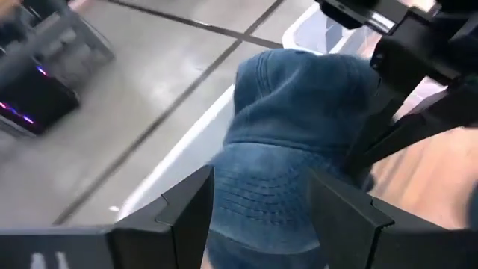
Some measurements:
the stitched brim at (261, 202) offset above or below gripper aim (wrist camera) (inches): 1.4 down
the stitched brim at (261, 202) forward separation from the gripper tips along the gripper's axis (inches): 1.3
